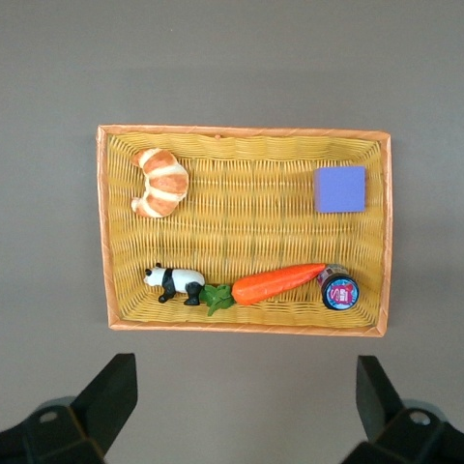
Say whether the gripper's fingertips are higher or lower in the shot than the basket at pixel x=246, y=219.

lower

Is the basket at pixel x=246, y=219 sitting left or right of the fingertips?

left

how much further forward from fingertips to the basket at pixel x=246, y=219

approx. 41.1 cm

